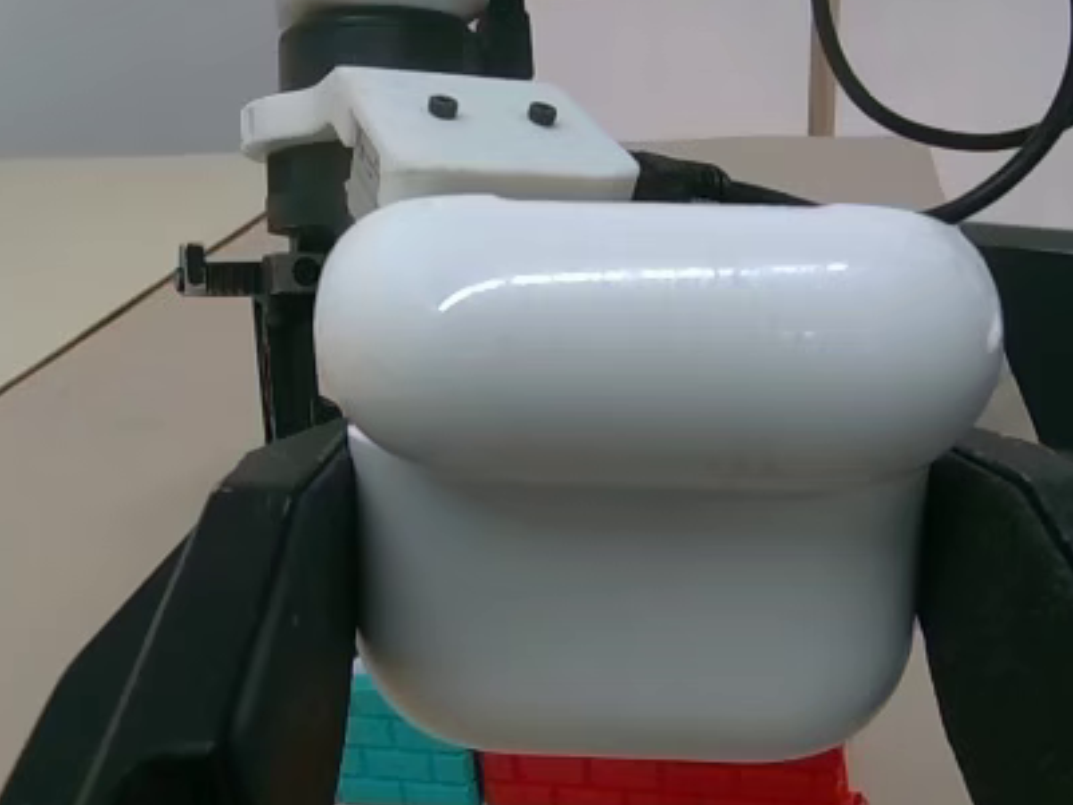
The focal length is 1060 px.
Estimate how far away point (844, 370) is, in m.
0.075
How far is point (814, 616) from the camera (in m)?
0.088
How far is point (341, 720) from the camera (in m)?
0.087
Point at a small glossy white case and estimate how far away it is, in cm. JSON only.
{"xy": [656, 474], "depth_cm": 8.1}
